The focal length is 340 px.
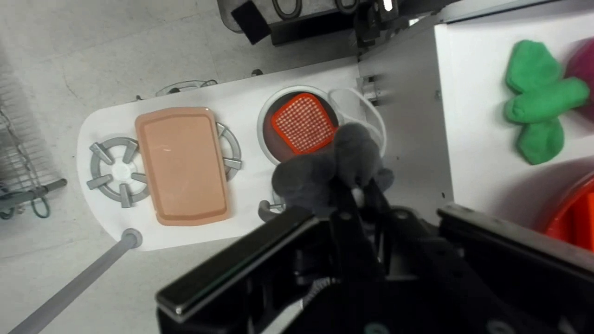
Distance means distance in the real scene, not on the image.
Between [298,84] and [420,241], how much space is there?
54.4 centimetres

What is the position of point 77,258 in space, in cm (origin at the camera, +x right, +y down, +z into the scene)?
(-84.8, 35.6, 131.9)

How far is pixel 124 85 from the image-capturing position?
1108mm

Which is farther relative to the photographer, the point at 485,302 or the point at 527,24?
the point at 527,24

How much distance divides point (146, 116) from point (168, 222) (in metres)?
0.207

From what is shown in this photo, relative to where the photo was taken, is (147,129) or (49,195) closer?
(147,129)

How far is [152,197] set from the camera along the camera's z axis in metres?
0.662

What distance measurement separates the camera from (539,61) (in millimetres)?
227

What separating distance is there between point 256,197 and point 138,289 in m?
0.887

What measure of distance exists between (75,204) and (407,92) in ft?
4.406

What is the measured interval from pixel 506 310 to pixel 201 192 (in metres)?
0.621

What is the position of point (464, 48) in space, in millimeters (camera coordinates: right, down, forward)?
(115, -82, 234)

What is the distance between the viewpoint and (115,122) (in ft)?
2.151

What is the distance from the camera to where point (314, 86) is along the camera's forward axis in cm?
61.8

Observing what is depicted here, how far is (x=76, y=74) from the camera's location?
3.659 feet

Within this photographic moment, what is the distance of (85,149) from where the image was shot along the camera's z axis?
26.53 inches

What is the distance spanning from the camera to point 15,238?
1.323m

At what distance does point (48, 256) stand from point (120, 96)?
0.732 meters

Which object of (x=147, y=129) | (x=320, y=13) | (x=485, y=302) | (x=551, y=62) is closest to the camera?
(x=485, y=302)

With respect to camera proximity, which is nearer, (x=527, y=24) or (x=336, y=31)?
(x=527, y=24)

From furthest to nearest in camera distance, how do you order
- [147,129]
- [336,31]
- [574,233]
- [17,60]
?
1. [17,60]
2. [336,31]
3. [147,129]
4. [574,233]

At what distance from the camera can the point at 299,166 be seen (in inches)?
6.56

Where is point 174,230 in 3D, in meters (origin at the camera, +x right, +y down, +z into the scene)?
(-0.249, 0.130, 0.694)
